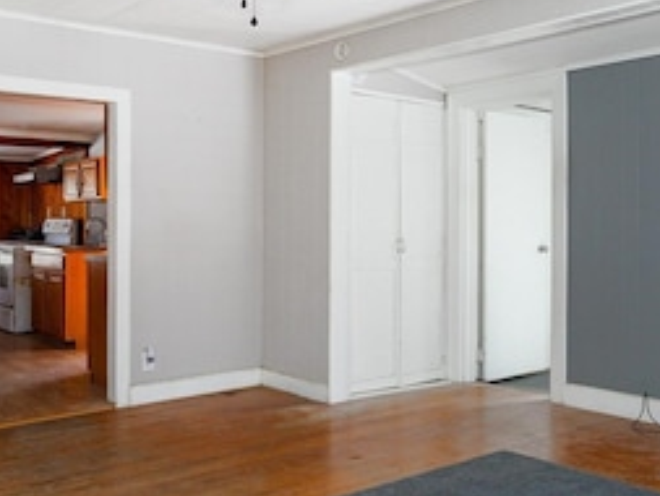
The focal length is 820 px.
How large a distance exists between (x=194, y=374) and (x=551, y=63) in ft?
10.3

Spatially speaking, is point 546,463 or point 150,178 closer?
point 546,463

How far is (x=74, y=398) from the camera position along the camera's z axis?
18.0 ft

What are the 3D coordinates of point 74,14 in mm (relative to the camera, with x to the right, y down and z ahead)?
(-1512, -1386, 4752)

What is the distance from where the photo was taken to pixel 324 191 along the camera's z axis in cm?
542

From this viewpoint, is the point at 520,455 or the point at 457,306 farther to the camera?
the point at 457,306

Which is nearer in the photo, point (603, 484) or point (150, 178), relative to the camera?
point (603, 484)

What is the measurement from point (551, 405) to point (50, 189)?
7437 millimetres

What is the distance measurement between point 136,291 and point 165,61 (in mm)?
1530

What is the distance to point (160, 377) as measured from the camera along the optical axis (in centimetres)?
547

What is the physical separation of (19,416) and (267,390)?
1.63 meters

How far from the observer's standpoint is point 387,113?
5.72 metres

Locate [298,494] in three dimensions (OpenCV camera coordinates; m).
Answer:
(-0.14, 1.06, 3.67)

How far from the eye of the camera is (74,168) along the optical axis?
9331 millimetres

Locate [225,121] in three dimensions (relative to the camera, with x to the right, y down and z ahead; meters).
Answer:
(-0.74, -0.91, 5.75)

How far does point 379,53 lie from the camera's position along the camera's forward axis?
498 centimetres

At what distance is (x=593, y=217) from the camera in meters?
5.21

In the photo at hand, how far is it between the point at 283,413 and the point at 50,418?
4.52 feet

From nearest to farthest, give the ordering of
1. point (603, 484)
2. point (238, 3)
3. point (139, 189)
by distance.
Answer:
point (603, 484), point (238, 3), point (139, 189)

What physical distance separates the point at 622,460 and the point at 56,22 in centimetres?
400

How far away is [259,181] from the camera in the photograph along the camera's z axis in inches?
234

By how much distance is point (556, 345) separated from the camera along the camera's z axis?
17.8 ft

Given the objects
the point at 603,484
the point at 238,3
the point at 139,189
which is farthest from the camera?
the point at 139,189
